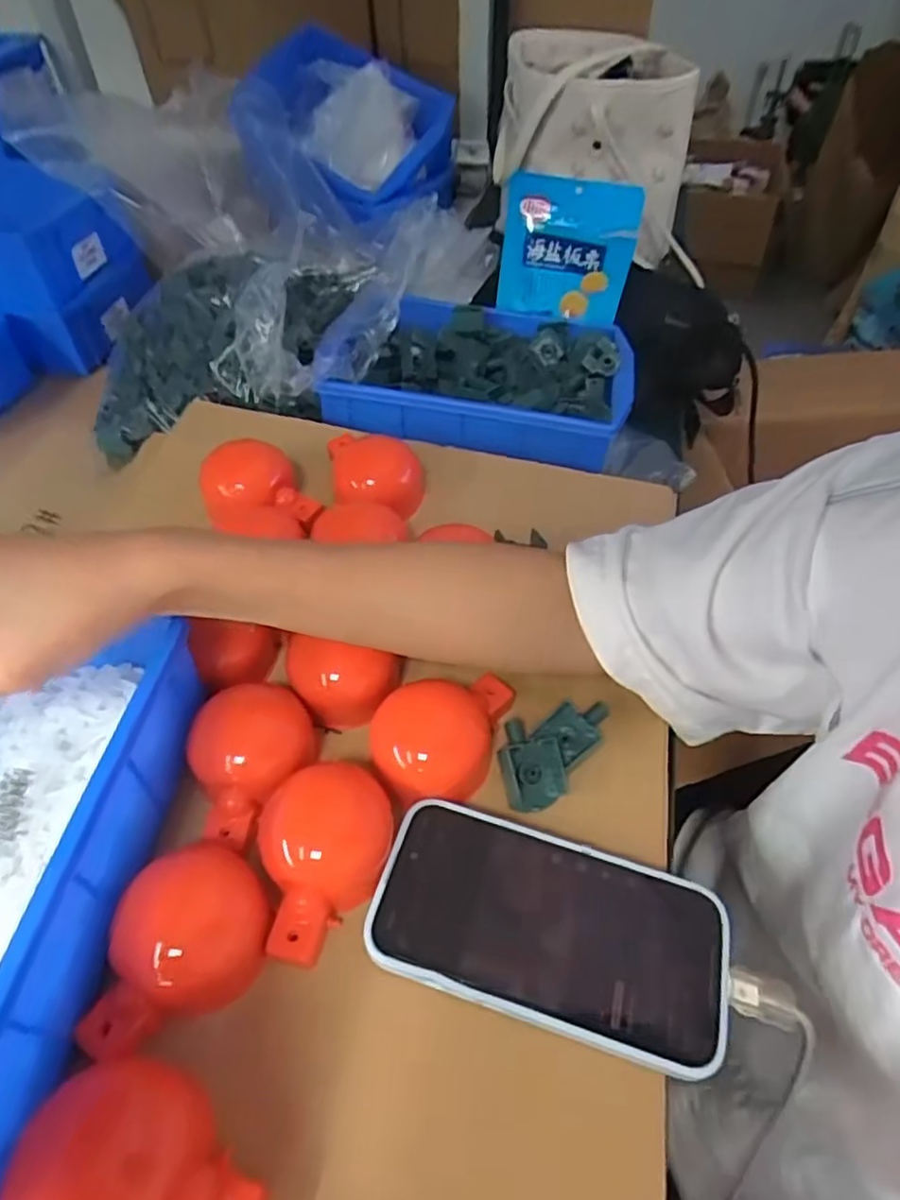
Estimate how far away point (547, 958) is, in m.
0.279
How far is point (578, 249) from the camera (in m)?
0.582
